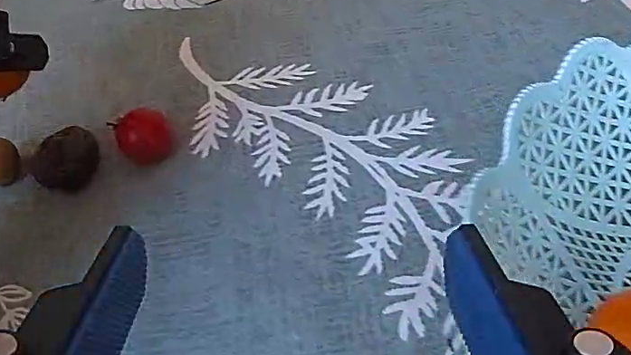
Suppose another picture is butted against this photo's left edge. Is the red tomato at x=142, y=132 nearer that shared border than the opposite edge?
Yes.
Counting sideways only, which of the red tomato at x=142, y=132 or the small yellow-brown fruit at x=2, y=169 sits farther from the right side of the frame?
The small yellow-brown fruit.
